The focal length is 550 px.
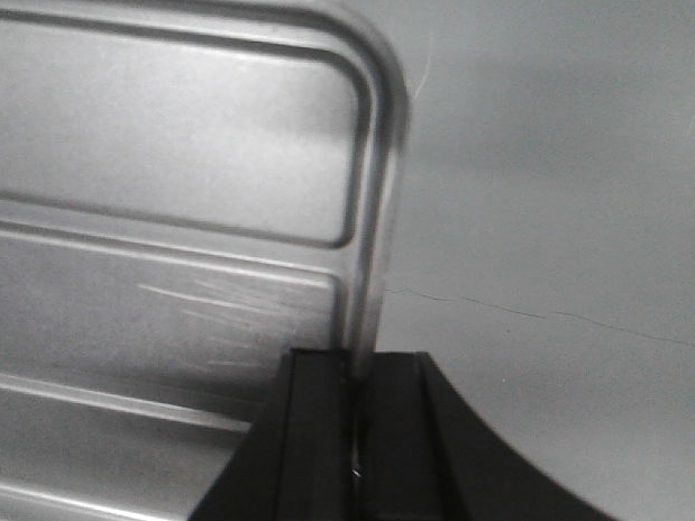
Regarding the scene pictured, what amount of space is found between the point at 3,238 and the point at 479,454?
0.351 feet

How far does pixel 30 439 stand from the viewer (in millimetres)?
140

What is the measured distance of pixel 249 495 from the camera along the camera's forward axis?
72 mm

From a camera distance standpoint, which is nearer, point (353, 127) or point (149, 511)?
point (353, 127)

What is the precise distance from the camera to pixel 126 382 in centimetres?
13.2

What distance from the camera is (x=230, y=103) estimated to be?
0.107 metres

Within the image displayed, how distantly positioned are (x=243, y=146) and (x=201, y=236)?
0.022 meters

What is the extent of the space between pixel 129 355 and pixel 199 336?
0.061 ft

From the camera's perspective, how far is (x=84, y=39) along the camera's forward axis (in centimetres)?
10.7

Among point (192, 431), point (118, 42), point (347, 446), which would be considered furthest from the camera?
point (192, 431)

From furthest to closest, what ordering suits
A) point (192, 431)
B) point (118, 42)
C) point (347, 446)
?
point (192, 431), point (118, 42), point (347, 446)

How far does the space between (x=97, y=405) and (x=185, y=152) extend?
6.7 centimetres

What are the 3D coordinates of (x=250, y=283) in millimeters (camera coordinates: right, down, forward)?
(-21, 5, 118)

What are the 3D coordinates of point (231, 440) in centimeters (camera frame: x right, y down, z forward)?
(-2.7, 4.2, 13.1)

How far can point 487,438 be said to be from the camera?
82 mm

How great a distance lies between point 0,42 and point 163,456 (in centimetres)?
9.8

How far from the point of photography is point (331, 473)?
7.7 cm

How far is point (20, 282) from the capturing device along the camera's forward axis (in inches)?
4.90

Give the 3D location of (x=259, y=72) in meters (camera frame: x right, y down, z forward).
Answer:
(-0.017, -0.036, 0.104)

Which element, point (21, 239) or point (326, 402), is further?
point (21, 239)

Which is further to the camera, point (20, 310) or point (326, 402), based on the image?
point (20, 310)

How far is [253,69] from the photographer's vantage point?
0.104 metres

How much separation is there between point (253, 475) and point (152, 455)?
0.231 feet
